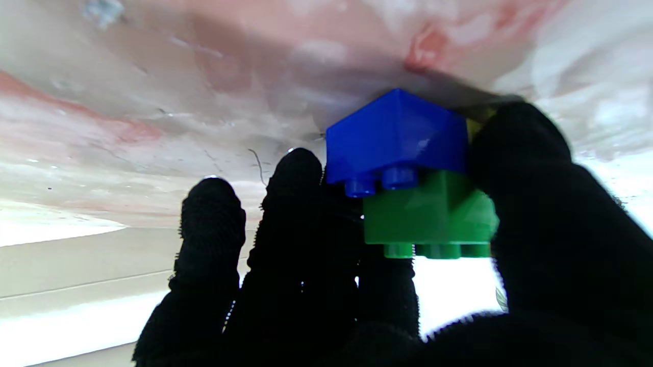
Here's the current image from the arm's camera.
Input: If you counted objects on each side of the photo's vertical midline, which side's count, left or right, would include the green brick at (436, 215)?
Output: right
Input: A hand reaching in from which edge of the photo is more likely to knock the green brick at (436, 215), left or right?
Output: right
